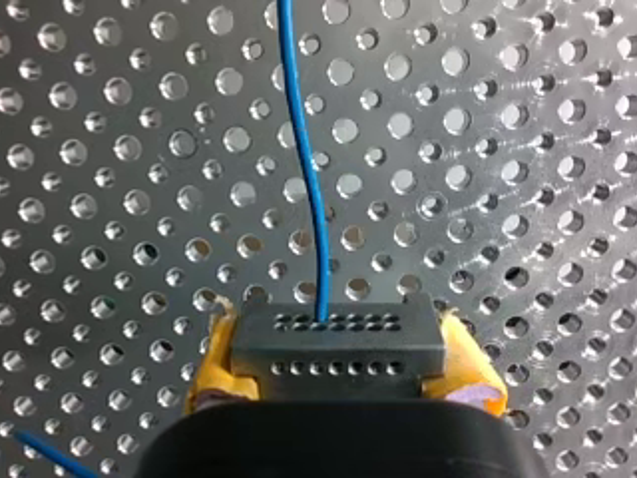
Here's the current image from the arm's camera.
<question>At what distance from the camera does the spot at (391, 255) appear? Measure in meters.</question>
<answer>0.228 meters</answer>
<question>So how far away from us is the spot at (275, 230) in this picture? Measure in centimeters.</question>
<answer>22.7 centimeters</answer>
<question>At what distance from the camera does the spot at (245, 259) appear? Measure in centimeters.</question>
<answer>23.0 centimeters</answer>
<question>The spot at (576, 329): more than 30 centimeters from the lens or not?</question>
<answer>no</answer>
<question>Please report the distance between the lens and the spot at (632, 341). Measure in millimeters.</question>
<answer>232 millimeters</answer>
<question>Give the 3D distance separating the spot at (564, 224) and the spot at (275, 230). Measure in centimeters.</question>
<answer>10.9 centimeters</answer>
